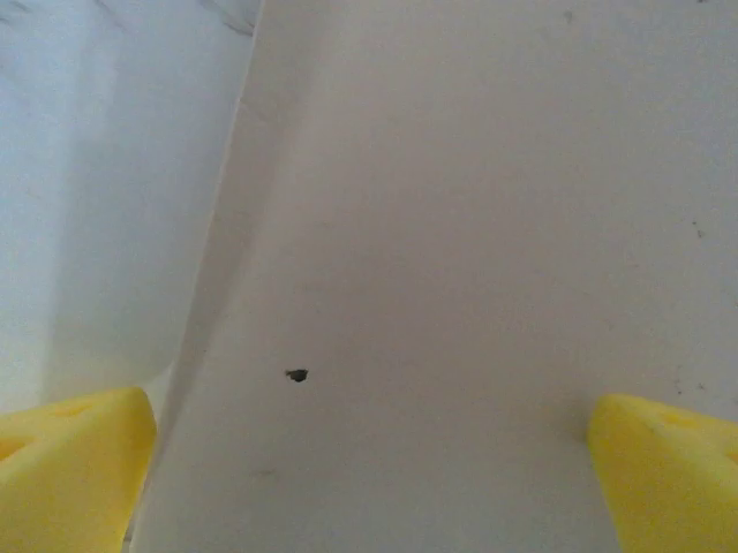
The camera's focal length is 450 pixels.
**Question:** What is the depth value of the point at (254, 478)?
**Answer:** Depth: 94 millimetres.

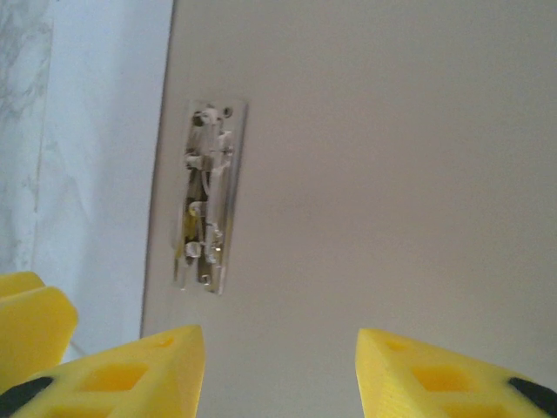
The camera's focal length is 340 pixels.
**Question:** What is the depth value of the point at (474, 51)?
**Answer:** Depth: 108 millimetres.

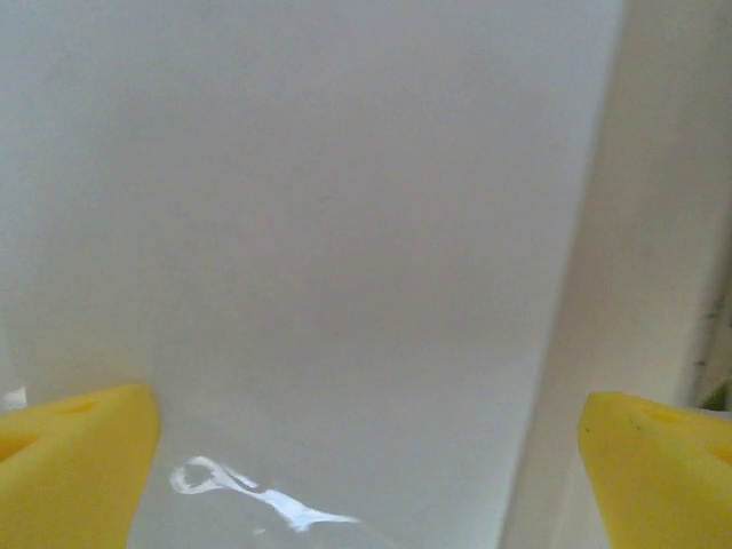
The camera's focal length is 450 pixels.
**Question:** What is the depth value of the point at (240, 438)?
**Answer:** Depth: 100 millimetres.

